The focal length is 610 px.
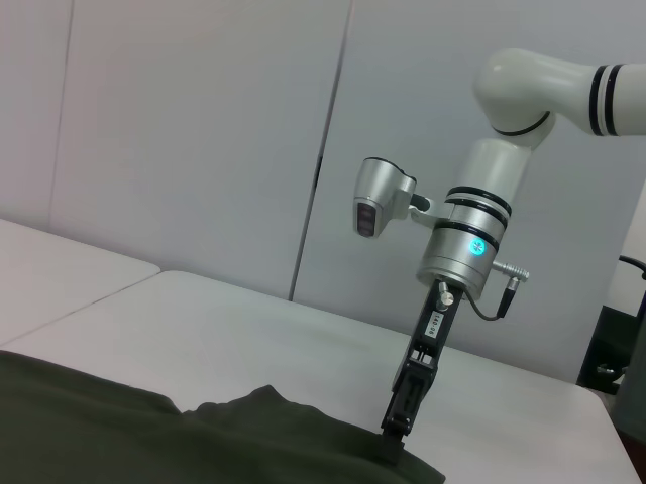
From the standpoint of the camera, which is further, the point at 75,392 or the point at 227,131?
the point at 227,131

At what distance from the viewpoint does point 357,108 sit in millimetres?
766

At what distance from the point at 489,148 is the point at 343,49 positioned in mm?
309

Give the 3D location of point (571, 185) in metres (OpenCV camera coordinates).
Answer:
(0.304, -0.072, 0.739)

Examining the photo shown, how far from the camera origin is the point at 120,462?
0.431 metres

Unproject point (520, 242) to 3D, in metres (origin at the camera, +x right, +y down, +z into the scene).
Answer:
(0.252, -0.004, 0.764)

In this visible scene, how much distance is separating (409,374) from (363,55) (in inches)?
17.10

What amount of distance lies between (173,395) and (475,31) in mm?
524

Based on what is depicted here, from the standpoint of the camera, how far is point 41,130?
2.860ft

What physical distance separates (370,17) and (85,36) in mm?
380

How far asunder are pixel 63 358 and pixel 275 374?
0.646ft

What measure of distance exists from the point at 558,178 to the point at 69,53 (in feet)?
2.142

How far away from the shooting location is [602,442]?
62.2 centimetres

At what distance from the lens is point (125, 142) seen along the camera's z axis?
845 mm

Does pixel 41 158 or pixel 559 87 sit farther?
pixel 41 158

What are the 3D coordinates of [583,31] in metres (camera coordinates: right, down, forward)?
(0.301, -0.241, 0.699)

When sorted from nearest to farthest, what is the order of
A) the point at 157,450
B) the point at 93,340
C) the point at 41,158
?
the point at 157,450 → the point at 93,340 → the point at 41,158

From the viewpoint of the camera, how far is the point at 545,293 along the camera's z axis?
30.33 inches

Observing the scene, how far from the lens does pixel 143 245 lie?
87.7 centimetres

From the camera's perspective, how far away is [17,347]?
1.860 feet

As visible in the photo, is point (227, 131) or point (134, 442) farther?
point (227, 131)

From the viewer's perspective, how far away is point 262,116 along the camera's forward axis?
794 mm

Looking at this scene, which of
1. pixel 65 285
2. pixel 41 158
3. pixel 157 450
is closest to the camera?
pixel 157 450
